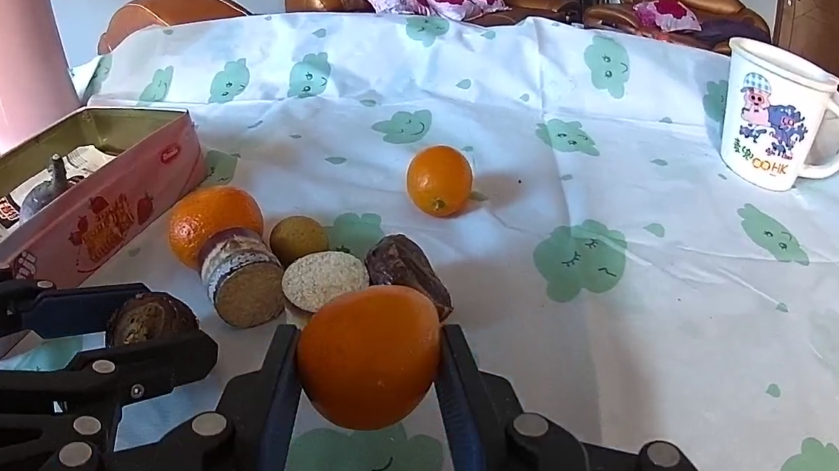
In terms of distance to the camera, which is greater: the pink kettle or the small orange at pixel (439, 180)? Answer in JSON. -> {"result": "pink kettle"}
Verify: width of the small orange at pixel (439, 180) > 0.7 in? Answer in JSON. -> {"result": true}
How far does the small orange at pixel (439, 180) sit from the pink kettle at pixel (7, 32) (inches)? Answer in JSON. -> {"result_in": 18.6}
